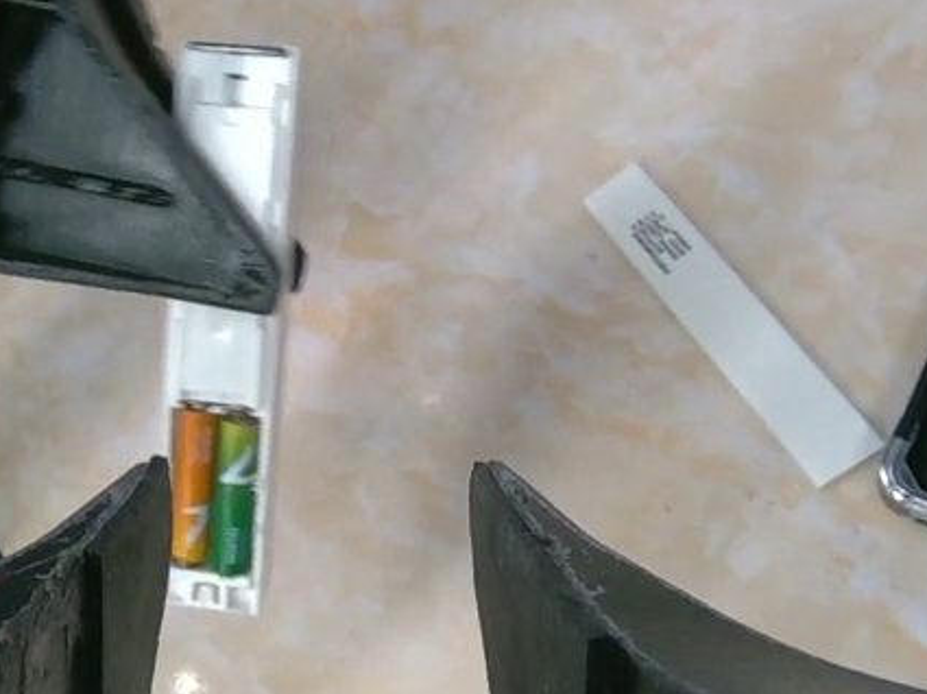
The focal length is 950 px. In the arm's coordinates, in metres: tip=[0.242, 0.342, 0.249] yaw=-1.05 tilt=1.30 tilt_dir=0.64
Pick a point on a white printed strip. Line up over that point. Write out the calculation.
White printed strip: pixel (810, 415)
Where the gripper would land: (580, 642)
Gap right in the image ~ 0.093 m
Gap up in the image ~ 0.075 m
Image right, in the arm's axes = (cos(yaw), sin(yaw)) = (cos(-1.05), sin(-1.05)) = (0.498, -0.867)
Image up, in the arm's axes = (-sin(yaw), cos(yaw)) = (0.867, 0.498)
Move = gap right * image right + gap up * image up = 0.093 * (0.498, -0.867) + 0.075 * (0.867, 0.498) = (0.111, -0.043) m
Target = tip + move = (0.242, 0.342) + (0.111, -0.043) = (0.353, 0.299) m
Distance to move = sqrt(0.111**2 + (-0.043)**2) = 0.119 m
Lined up before the move (within 0.02 m)? 0.119 >= 0.02, so no
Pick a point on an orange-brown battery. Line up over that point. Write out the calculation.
Orange-brown battery: pixel (193, 422)
Where the gripper would land: (580, 642)
Gap right in the image ~ -0.068 m
Gap up in the image ~ 0.042 m
Image right, in the arm's axes = (cos(yaw), sin(yaw)) = (cos(-1.05), sin(-1.05)) = (0.498, -0.867)
Image up, in the arm's axes = (-sin(yaw), cos(yaw)) = (0.867, 0.498)
Move = gap right * image right + gap up * image up = -0.068 * (0.498, -0.867) + 0.042 * (0.867, 0.498) = (0.003, 0.080) m
Target = tip + move = (0.242, 0.342) + (0.003, 0.080) = (0.245, 0.422) m
Distance to move = sqrt(0.003**2 + 0.080**2) = 0.080 m
Lined up before the move (within 0.02 m)? 0.080 >= 0.02, so no
